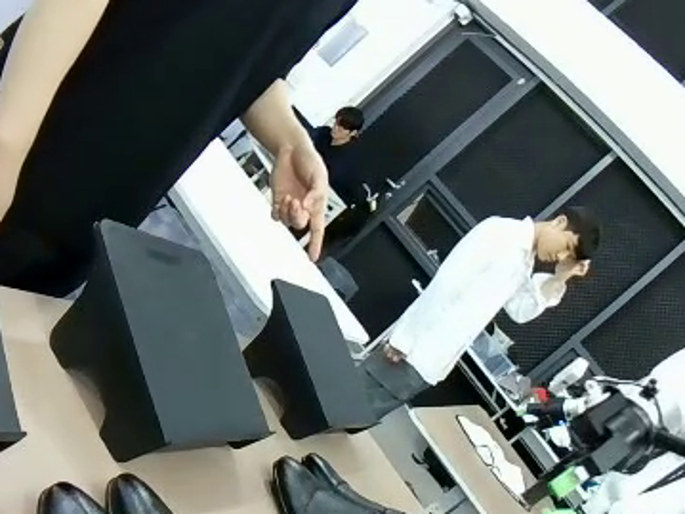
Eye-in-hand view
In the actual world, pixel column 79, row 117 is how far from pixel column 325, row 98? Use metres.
About 4.34 meters.
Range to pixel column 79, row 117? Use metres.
About 0.74 meters.
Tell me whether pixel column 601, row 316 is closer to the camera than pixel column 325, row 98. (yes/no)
Yes.
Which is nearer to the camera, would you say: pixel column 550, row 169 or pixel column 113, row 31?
Pixel column 113, row 31.
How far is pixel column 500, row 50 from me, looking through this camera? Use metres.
About 4.75 meters.
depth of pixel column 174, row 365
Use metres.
About 0.68 meters.
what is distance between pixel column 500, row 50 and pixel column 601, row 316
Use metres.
About 2.00 meters.
